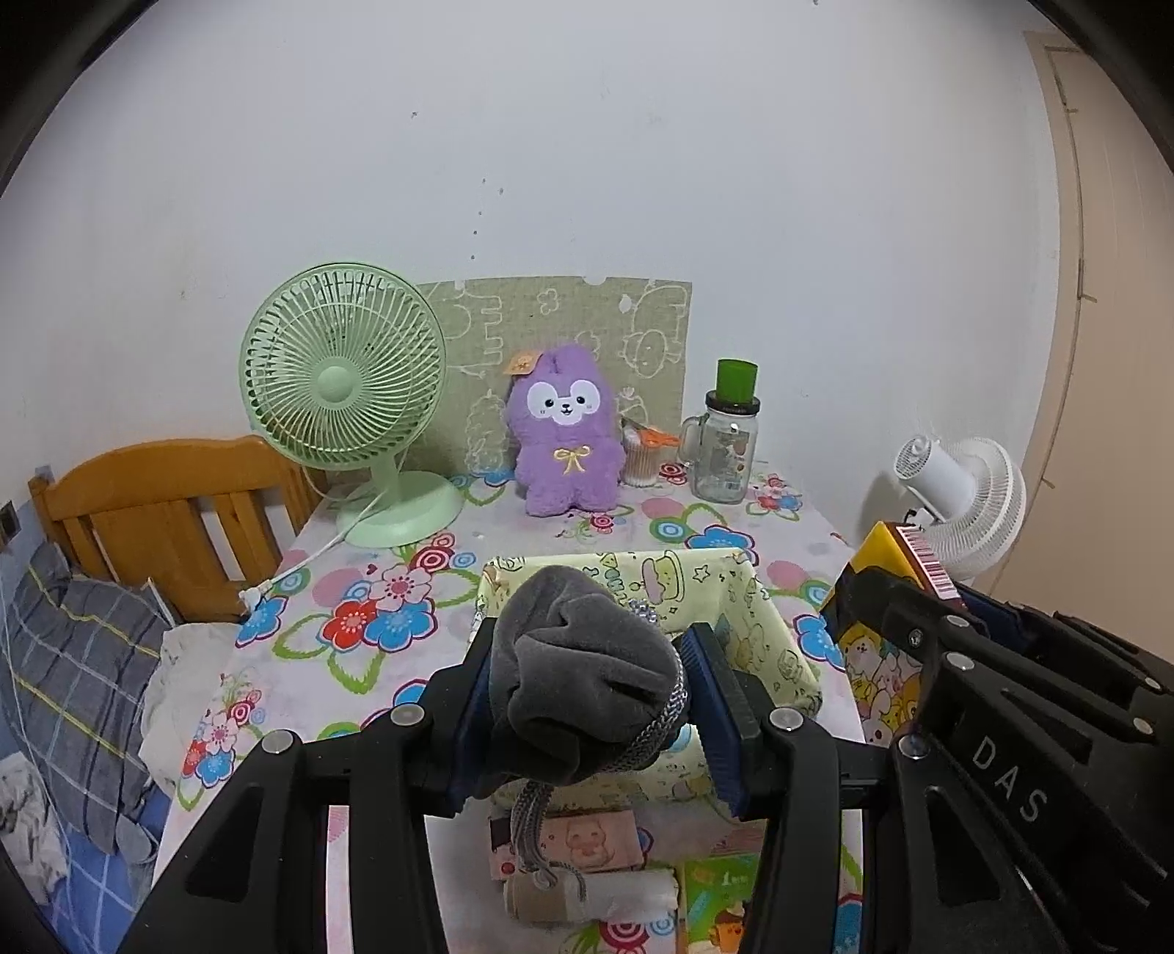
1. Looking at the pink packet at pixel (x=593, y=842), would the green fan at pixel (x=344, y=349) have to come closer to the camera or go farther from it to end up there?
Closer
2. Toward the purple plush toy at pixel (x=560, y=412): must the green fan at pixel (x=344, y=349) shift left or right in the frame?
Right
3. Is a gripper opening of 7.2 centimetres wide enough to fit around the purple plush toy at pixel (x=560, y=412)?
No
4. Can you tell me if the pink packet at pixel (x=593, y=842) is right or left of the green fan at pixel (x=344, y=349) in this shot?
Right
5. With respect to the purple plush toy at pixel (x=560, y=412), does the pink packet at pixel (x=593, y=842) appear down or up in the frame?
Down
6. Which way, closer to the camera or farther from it, must the green fan at pixel (x=344, y=349) be carried to arrive at the purple plush toy at pixel (x=560, y=412)?
Farther
7. In image coordinates, must the green fan at pixel (x=344, y=349) move up or down to reach the pink packet at pixel (x=593, y=842)?
Down
